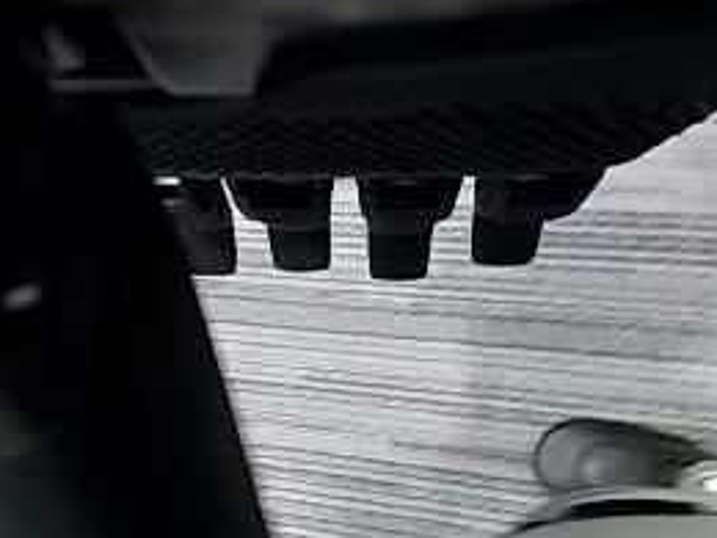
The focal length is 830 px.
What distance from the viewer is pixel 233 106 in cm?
6.6

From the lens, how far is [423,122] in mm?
75

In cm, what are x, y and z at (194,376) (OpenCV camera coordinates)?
(-1.3, 0.8, 6.3)

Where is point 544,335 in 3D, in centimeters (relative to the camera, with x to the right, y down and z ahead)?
(13.5, 4.9, 61.1)

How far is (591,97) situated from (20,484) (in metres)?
0.05

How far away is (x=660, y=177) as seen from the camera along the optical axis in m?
0.61

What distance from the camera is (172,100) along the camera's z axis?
65mm

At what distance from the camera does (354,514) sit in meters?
0.63

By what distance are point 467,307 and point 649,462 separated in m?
0.17

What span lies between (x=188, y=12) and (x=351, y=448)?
59.8 cm

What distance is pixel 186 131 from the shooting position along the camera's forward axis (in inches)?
2.78

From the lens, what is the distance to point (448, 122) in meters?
0.08

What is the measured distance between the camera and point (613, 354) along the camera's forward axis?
0.60 m

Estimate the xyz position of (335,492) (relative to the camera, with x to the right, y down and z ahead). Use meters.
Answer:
(-0.019, 0.175, 0.635)

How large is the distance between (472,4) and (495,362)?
22.41 inches

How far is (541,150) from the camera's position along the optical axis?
8.3cm
